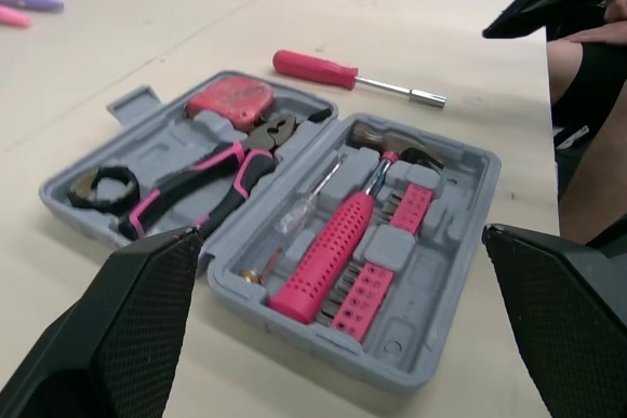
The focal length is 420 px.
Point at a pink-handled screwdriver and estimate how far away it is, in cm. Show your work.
Location: (289, 63)
Edge pixels: (273, 59), (445, 102)
Size in the image = √((445 - 273)² + (102 - 59)²) = 177 px
Physical size ≈ 17.0 cm
Distance = focal length · physical size / size in the image = 420 · 17.0 / 177 = 40.3 cm
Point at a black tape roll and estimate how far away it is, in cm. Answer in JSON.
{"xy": [82, 189], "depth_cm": 25.3}
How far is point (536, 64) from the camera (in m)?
0.503
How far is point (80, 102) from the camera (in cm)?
36.3
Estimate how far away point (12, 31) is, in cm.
47.7
